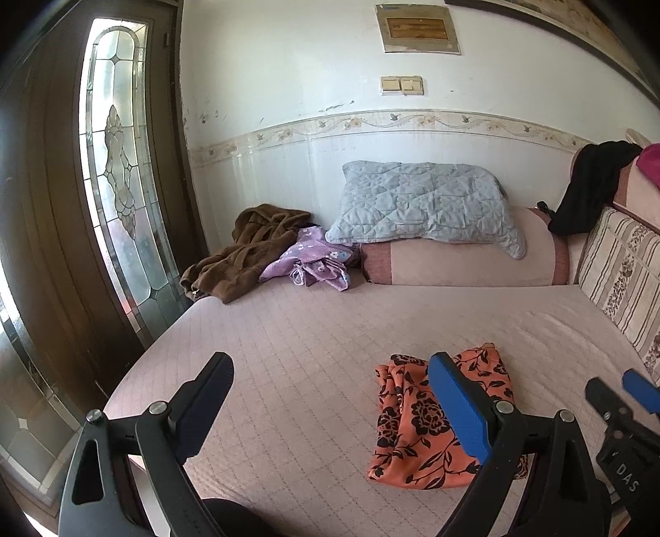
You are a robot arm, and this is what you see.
The spot at pixel (271, 400) — depth (centimetres)? Use a full sentence.
=> The range from the camera to the spot at pixel (271, 400) is 41.9 centimeters.
Say which is nearer to the lens: the spot at pixel (341, 143) or the spot at pixel (471, 183). Use a full sentence.
=> Checking the spot at pixel (341, 143) against the spot at pixel (471, 183), the one with less depth is the spot at pixel (471, 183).
Pick the nearer of the spot at pixel (293, 156) and the spot at pixel (245, 251). Use a full sentence.
=> Between the spot at pixel (245, 251) and the spot at pixel (293, 156), the nearer to the camera turns out to be the spot at pixel (245, 251).
Judging from the image, how far is the spot at pixel (271, 400) from the spot at pixel (471, 183) (centimetres)? Use a full sentence.
=> Taking depth into account, the spot at pixel (271, 400) and the spot at pixel (471, 183) are 84.4 centimeters apart.
What's the distance from my viewpoint to the spot at pixel (316, 67) (centimetres)? Use a full sentence.
=> The camera is separated from the spot at pixel (316, 67) by 79.4 centimeters.
Quick check: how far is the spot at pixel (369, 172) from the spot at pixel (341, 143) (centimetres)? Use a full sentence.
=> The distance from the spot at pixel (369, 172) to the spot at pixel (341, 143) is 21.5 centimeters.
